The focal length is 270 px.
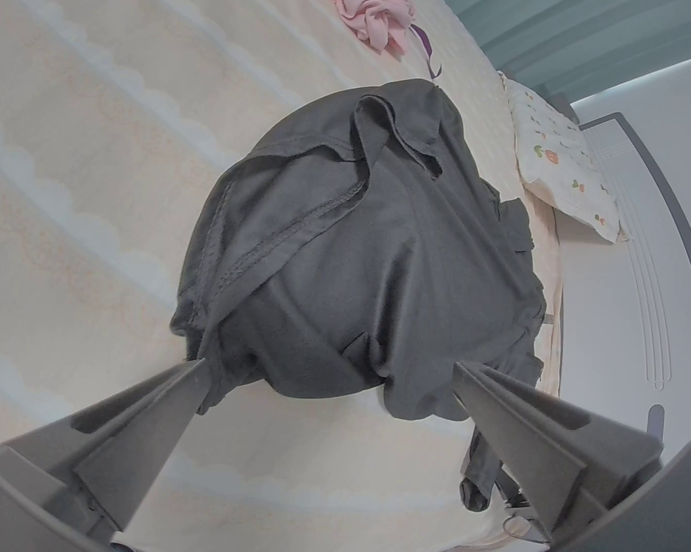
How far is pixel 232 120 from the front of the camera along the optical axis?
13.8cm

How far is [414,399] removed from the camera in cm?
21.2

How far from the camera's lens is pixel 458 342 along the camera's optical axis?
267 mm

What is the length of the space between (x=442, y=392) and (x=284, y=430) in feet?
0.53

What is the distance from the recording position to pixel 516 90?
75.3 centimetres

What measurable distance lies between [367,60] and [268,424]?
34.5cm

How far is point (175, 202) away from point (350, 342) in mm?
133

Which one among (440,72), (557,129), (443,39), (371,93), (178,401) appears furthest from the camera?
(557,129)

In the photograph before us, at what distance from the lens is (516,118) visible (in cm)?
66.7

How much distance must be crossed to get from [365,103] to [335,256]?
0.14 metres

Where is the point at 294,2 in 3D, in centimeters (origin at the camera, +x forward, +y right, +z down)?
(17.8, -4.7, -27.1)

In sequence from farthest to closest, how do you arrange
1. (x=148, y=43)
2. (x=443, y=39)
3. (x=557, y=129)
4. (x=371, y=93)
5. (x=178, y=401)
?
(x=557, y=129) > (x=443, y=39) > (x=371, y=93) > (x=148, y=43) > (x=178, y=401)

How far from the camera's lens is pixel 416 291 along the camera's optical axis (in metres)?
0.23

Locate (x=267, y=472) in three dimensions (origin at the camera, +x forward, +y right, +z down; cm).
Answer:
(13.1, -4.2, 11.3)

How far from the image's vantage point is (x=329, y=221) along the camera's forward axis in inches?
6.75

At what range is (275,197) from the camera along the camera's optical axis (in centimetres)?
14.6

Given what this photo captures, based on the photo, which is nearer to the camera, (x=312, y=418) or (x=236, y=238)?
(x=236, y=238)

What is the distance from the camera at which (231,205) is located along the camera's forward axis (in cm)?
13.0

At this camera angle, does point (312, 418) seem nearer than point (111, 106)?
No

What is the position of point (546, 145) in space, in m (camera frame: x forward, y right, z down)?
(0.596, 0.583, -0.352)

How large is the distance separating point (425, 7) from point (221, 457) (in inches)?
34.38

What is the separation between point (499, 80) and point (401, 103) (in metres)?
0.96
